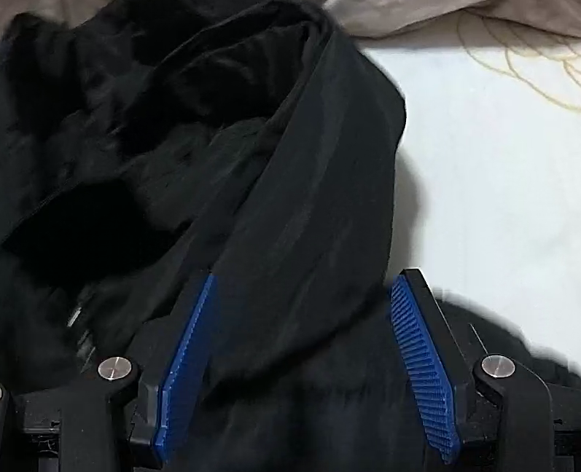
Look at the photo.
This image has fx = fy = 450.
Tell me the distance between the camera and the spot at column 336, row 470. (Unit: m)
0.171
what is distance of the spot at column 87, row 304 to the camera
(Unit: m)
0.208
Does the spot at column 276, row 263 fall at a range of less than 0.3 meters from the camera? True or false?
true
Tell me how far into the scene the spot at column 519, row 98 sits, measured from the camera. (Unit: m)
0.267
